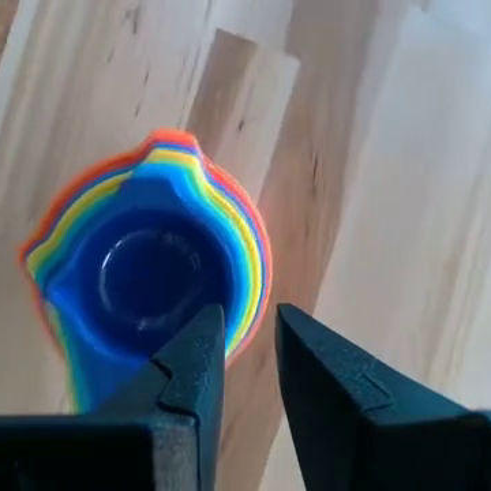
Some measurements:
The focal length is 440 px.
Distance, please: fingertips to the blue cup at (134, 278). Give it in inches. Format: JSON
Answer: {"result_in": 2.2}
